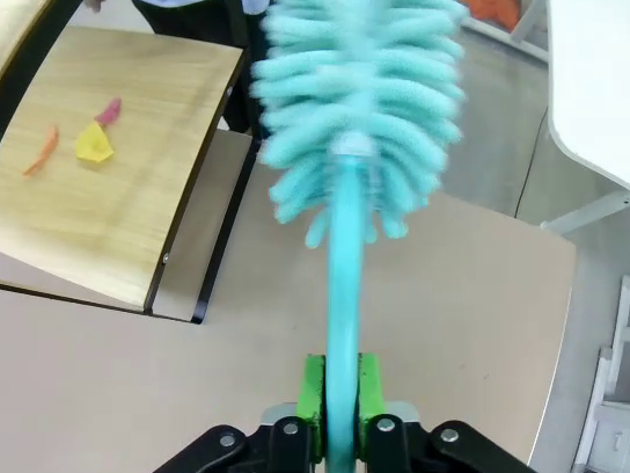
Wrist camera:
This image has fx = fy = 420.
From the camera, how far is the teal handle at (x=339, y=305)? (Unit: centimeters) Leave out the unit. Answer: 12.4
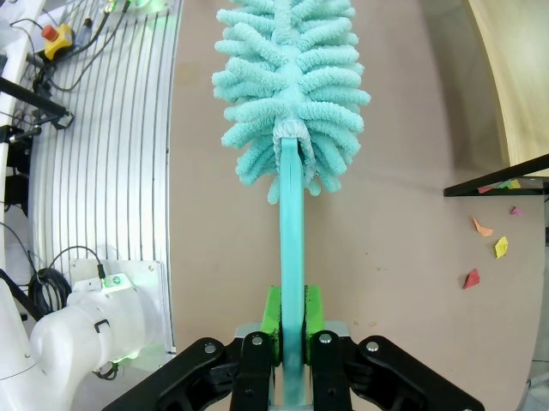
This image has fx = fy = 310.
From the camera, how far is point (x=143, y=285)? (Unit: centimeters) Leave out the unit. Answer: 57.1
